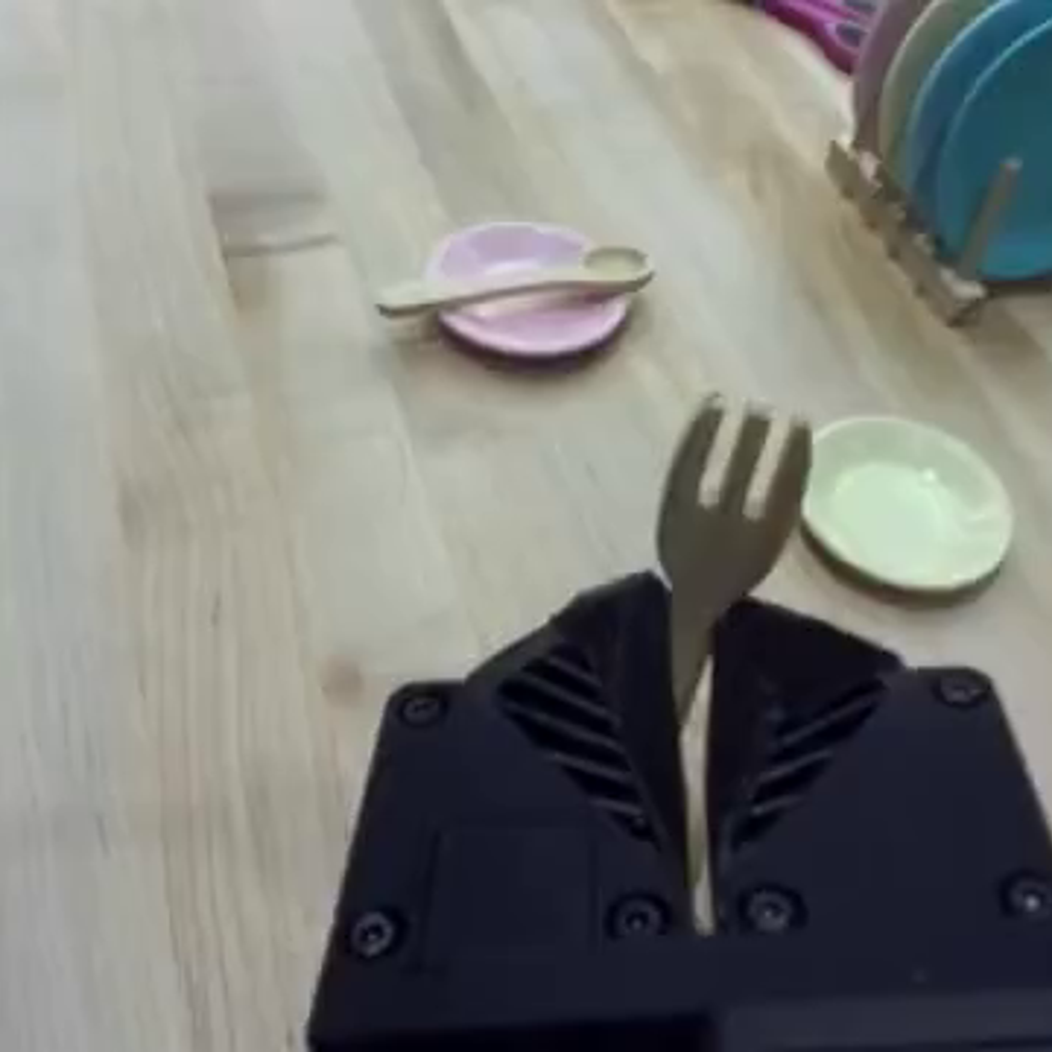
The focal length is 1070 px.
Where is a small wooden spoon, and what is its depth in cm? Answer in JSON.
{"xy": [609, 273], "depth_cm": 42.2}
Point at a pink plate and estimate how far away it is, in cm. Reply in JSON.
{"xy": [533, 325], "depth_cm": 41.1}
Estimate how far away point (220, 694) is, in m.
0.299
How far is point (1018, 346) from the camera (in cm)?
46.6
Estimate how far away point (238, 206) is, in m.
0.434
